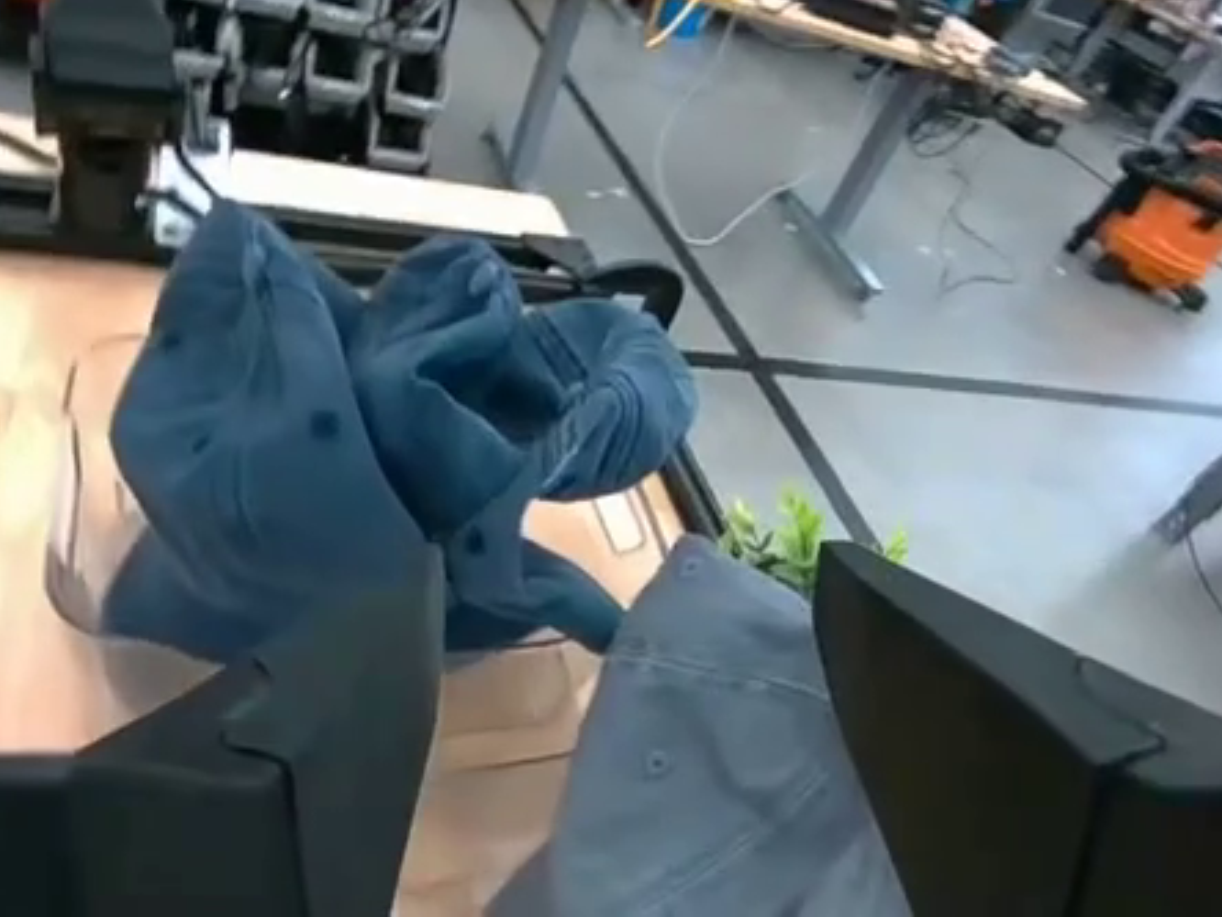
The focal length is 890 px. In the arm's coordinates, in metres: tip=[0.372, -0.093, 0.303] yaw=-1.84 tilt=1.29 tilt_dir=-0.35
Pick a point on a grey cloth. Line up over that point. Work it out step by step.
Grey cloth: at (714, 824)
Going straight down, the gripper lands: below the picture
Gap right in the picture ≈ 0.079 m
Gap up in the picture ≈ 0.054 m
Picture right, in the arm's axes = (cos(yaw), sin(yaw)) = (cos(-1.84), sin(-1.84)) = (-0.266, -0.964)
Picture up, in the arm's axes = (-sin(yaw), cos(yaw)) = (0.964, -0.266)
Move = gap right · picture right + gap up · picture up = 0.079 · (-0.266, -0.964) + 0.054 · (0.964, -0.266) = (0.031, -0.091) m
Goal = tip + move = (0.372, -0.093) + (0.031, -0.091) = (0.403, -0.184) m
Distance to move = √(0.031² + (-0.091)²) = 0.096 m
Lined up already (within 0.02 m)? 0.096 ≥ 0.02, so no
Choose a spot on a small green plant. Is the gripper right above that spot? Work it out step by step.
Small green plant: at (783, 549)
Going straight down, the gripper lands: below the picture
Gap right in the picture ≈ 0.139 m
Gap up in the picture ≈ 0.190 m
Picture right, in the arm's axes = (cos(yaw), sin(yaw)) = (cos(-1.84), sin(-1.84)) = (-0.266, -0.964)
Picture up, in the arm's axes = (-sin(yaw), cos(yaw)) = (0.964, -0.266)
Move = gap right · picture right + gap up · picture up = 0.139 · (-0.266, -0.964) + 0.190 · (0.964, -0.266) = (0.146, -0.185) m
Goal = tip + move = (0.372, -0.093) + (0.146, -0.185) = (0.518, -0.278) m
Distance to move = √(0.146² + (-0.185)²) = 0.236 m
Lined up (within 0.02 m)? 0.236 ≥ 0.02, so no
